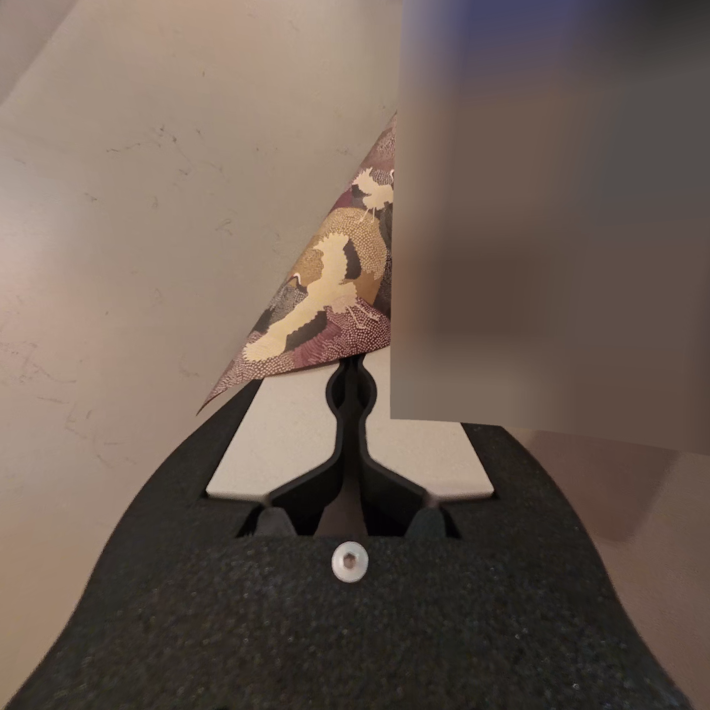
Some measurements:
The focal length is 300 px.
**Question:** Find the depth of the paper at [330, 292].
[A] 27.7 cm
[B] 6.0 cm
[C] 10.0 cm
[D] 16.6 cm
**Answer:** [C] 10.0 cm

**Question:** Please report the distance between the lens and the scuffed beige table at [154, 230].
[A] 6.3 cm
[B] 16.3 cm
[C] 10.1 cm
**Answer:** [B] 16.3 cm

**Question:** How far does the camera sit from the point at [228, 92]?
[A] 5.0 cm
[B] 7.5 cm
[C] 17.2 cm
[D] 11.4 cm
**Answer:** [C] 17.2 cm

**Question:** Compare the point at [169, 482] with the point at [323, 60]: which one is closer to the camera?
[A] the point at [169, 482]
[B] the point at [323, 60]
**Answer:** [A] the point at [169, 482]

